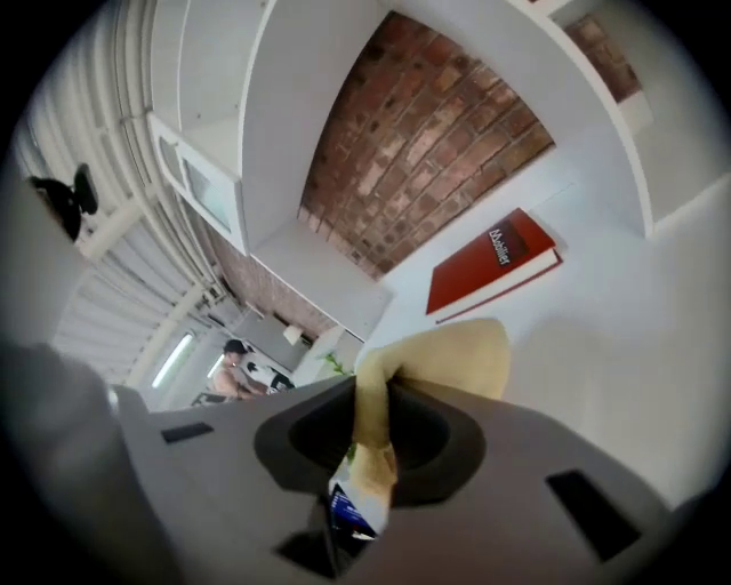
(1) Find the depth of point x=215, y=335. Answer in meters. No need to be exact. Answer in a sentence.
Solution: From the lens, point x=215, y=335 is about 3.29 meters away.
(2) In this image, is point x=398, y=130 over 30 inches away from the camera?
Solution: no
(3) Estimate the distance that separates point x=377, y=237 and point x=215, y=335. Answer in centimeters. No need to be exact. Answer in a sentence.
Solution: Point x=215, y=335 lies at a distance from point x=377, y=237 of about 481 centimeters.
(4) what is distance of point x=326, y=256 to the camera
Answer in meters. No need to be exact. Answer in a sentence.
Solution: From the viewpoint of this photo, point x=326, y=256 is 0.65 meters away.
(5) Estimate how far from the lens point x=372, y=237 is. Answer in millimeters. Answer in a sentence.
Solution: Measured from the camera, point x=372, y=237 is 646 millimeters away.
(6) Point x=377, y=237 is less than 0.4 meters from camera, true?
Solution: no
